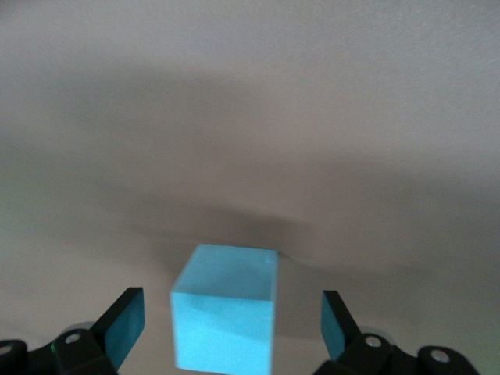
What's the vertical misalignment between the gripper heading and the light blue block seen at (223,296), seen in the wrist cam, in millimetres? up 3 millimetres
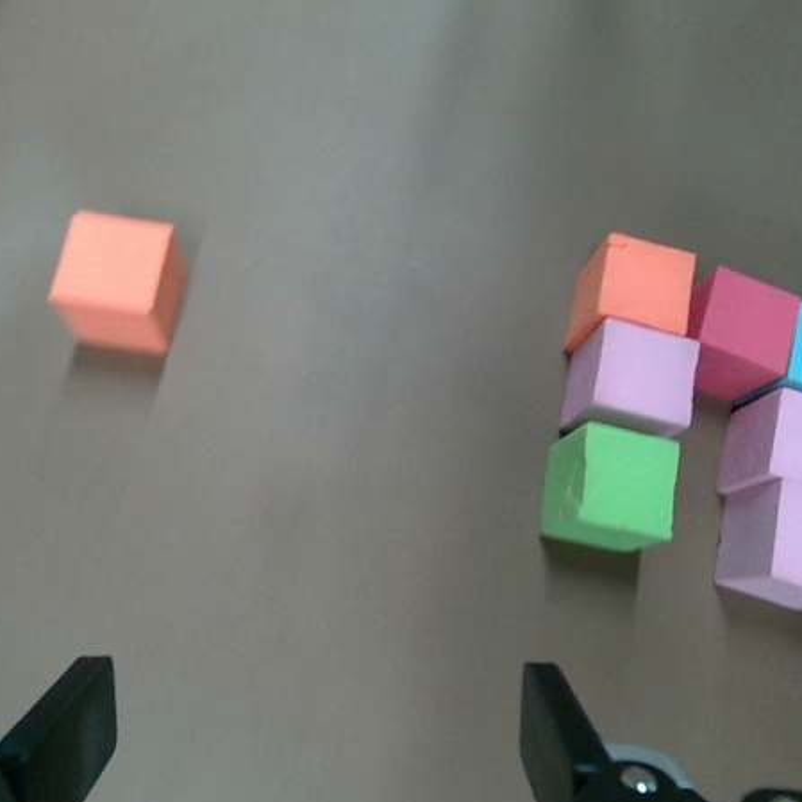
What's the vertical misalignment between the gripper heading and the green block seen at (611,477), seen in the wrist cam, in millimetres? up 16 millimetres
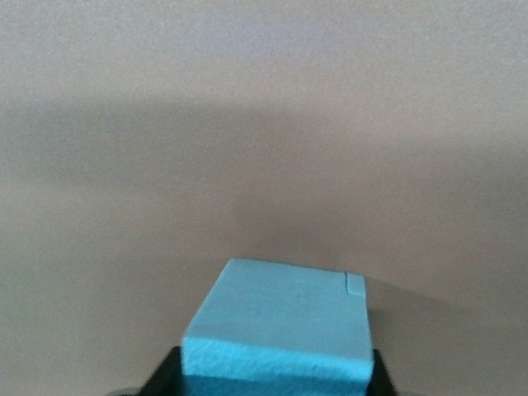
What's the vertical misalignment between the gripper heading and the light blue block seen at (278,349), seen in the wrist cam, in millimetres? up 31 millimetres
